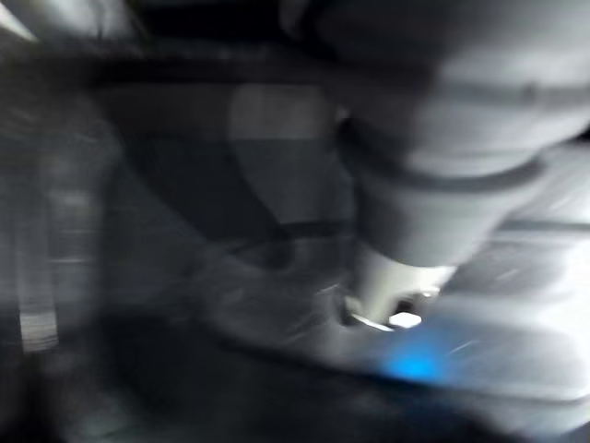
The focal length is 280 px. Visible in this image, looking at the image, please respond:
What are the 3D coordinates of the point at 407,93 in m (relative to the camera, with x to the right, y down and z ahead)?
(0.037, -0.048, 0.101)

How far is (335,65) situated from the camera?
0.253ft

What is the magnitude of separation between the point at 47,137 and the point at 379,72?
193mm

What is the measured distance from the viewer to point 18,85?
5.71 inches

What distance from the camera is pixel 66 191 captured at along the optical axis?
0.182 m

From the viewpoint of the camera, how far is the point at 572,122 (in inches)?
3.66

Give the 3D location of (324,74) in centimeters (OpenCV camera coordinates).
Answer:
(0.6, -4.2, 7.7)

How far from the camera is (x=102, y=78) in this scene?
0.169 m

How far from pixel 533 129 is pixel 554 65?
0.027 m

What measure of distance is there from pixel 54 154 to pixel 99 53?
6.7 centimetres

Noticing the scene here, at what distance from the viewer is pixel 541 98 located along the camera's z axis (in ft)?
0.286

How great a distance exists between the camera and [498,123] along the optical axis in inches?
3.84

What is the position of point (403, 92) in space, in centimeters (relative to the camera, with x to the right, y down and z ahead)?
(3.6, -4.9, 10.1)

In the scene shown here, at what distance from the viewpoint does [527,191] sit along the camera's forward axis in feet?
0.279

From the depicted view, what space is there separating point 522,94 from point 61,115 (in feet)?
0.756

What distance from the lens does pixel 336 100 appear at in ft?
0.257

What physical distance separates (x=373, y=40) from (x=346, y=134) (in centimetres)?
3.0

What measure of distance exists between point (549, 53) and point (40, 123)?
0.773ft
